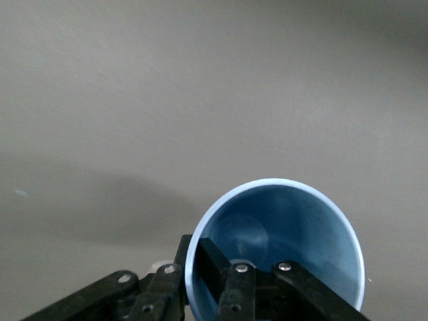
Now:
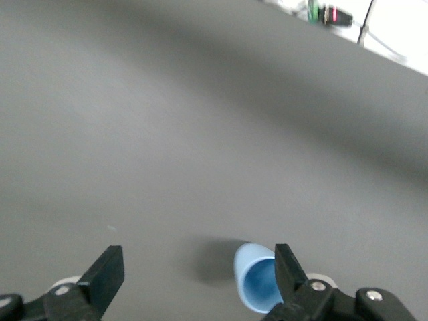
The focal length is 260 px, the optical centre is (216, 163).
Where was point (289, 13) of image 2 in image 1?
out of view
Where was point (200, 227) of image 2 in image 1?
[156, 174]
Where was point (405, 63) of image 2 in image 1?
out of view
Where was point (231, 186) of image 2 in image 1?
[196, 106]
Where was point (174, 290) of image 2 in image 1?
[132, 267]
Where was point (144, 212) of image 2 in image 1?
[67, 161]
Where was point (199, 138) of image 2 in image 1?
[134, 33]
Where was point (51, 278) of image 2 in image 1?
out of view
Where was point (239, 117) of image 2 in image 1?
out of view
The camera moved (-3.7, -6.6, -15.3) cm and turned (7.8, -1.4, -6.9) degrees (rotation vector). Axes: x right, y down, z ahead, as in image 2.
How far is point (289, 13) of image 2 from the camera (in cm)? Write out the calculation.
Match in image 1: out of view, so can't triangulate
Depth ≈ 47.0 cm
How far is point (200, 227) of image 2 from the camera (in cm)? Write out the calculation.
Match in image 1: (156, 174)
Lens distortion: small
Without the rotation = (156, 174) rotated by (-7.8, 1.4, 6.9) degrees = (159, 203)
Disparity in x = 159 − 200 = -41 px
Pixels from centre = 159 − 216 = -57 px
Depth = (focal length × move right − pixels from centre × move ahead) ÷ disparity = (260 × (-3.7) − (-57) × (-15.3)) ÷ (-41) = (-962 − 872.1) ÷ (-41) = -1834.1 ÷ (-41) = 44.7 cm
